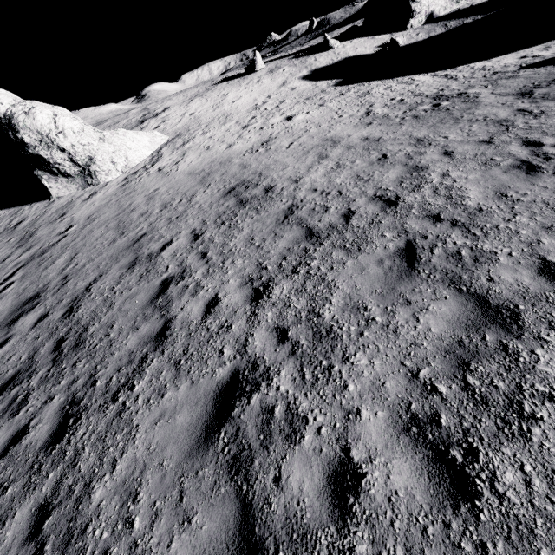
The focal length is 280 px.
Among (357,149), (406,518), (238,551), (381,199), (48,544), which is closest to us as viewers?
(406,518)

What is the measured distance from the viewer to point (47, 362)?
6438 mm

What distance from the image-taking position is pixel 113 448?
416cm

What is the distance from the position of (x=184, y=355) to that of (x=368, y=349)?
3.26 m

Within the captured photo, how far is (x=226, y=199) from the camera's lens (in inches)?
421

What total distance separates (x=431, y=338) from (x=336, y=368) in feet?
4.48

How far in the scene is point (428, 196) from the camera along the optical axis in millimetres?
6672

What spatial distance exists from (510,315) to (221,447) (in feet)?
13.8

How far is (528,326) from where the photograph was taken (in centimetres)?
352

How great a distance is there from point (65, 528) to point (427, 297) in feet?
19.3

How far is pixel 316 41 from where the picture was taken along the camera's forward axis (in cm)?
4238

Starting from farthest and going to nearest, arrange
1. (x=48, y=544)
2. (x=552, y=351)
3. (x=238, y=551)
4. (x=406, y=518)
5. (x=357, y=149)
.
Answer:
(x=357, y=149)
(x=48, y=544)
(x=552, y=351)
(x=238, y=551)
(x=406, y=518)

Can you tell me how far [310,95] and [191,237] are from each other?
67.3ft

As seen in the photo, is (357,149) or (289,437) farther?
(357,149)

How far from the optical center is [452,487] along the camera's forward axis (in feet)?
8.54

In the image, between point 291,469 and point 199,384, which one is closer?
point 291,469

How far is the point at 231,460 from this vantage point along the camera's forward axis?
3467mm

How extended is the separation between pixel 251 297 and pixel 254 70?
118 ft

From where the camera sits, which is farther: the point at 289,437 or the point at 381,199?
the point at 381,199

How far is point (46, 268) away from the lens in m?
10.9

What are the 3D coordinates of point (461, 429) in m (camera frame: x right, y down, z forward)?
(1.94, 1.60, 2.92)

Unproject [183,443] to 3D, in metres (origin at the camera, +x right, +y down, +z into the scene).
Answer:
(-1.31, 2.30, 3.85)

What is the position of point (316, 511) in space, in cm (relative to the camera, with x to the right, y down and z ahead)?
(40, 236, 280)
